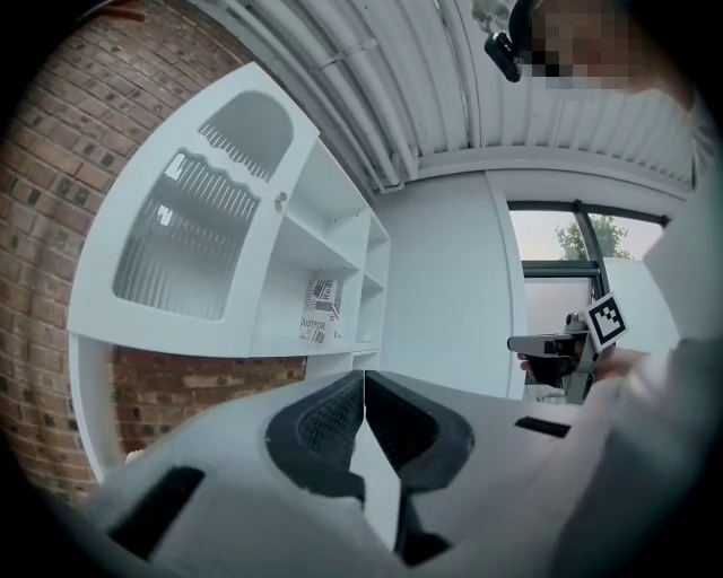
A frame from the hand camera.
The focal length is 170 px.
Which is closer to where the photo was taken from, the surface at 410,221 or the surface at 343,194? The surface at 343,194.
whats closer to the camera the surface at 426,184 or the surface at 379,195 The surface at 426,184.
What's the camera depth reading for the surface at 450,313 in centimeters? 104cm.
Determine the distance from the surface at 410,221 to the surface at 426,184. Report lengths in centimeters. 46cm.
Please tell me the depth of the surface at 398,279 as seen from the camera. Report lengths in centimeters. 129cm.
